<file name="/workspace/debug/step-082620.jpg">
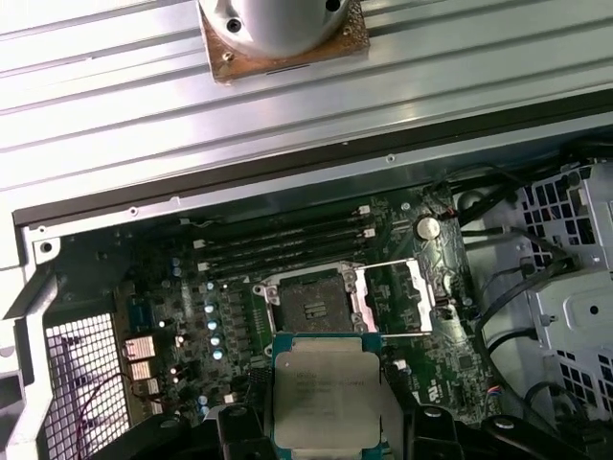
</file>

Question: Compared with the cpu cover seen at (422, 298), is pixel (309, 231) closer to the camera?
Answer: Nope.

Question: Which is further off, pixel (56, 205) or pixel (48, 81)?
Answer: Farther: pixel (48, 81)

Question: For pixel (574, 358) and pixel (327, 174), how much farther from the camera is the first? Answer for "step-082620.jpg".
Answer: Estimated 118 millimetres.

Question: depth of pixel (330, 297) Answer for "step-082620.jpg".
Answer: That's 338 millimetres.

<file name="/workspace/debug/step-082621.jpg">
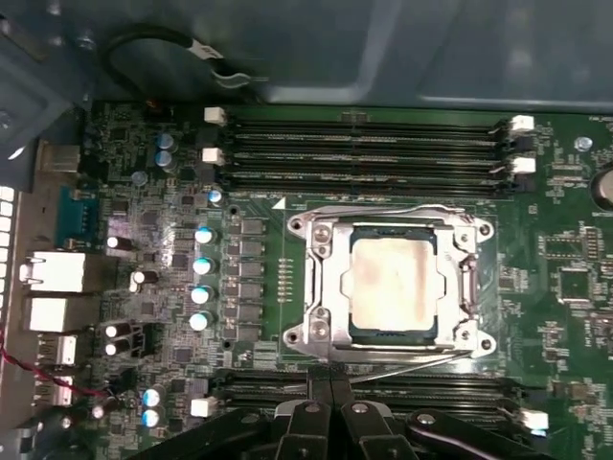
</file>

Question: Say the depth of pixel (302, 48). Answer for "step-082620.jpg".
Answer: 359 millimetres from the camera.

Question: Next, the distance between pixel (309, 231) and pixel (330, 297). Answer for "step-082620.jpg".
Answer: Around 61 millimetres.

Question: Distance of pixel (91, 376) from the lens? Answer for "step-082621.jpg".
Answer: Around 184 millimetres.

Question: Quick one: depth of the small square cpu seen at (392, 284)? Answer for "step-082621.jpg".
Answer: It's 180 millimetres away.

